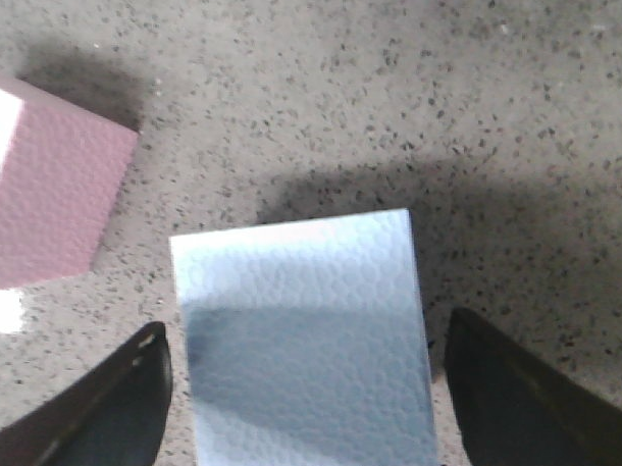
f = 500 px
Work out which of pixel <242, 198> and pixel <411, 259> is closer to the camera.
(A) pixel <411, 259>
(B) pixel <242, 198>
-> (A) pixel <411, 259>
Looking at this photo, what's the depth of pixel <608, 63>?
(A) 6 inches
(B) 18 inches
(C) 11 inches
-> (A) 6 inches
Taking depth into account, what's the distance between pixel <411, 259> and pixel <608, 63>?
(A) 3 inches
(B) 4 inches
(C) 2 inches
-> (B) 4 inches
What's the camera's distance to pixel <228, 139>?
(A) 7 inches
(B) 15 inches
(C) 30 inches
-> (A) 7 inches
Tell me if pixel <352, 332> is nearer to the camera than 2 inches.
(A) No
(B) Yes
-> (A) No
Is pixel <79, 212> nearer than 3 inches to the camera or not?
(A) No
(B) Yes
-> (A) No
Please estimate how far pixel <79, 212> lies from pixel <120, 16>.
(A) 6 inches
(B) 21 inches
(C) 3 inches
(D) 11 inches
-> (C) 3 inches
